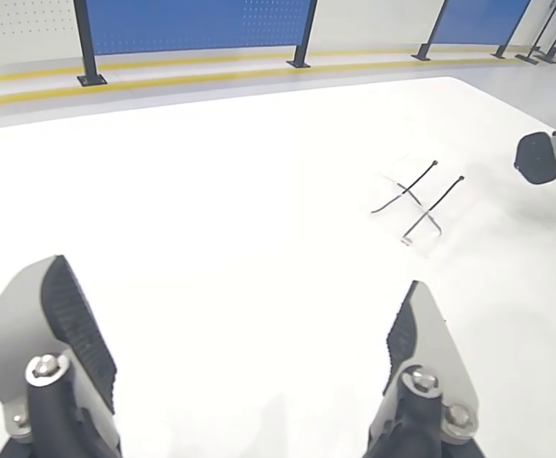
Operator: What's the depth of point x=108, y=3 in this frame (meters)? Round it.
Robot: 1.73 meters
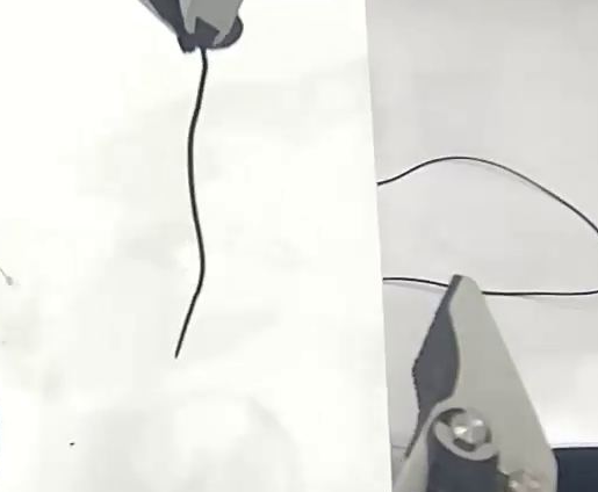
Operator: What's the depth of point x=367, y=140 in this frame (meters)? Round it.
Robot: 0.47 meters
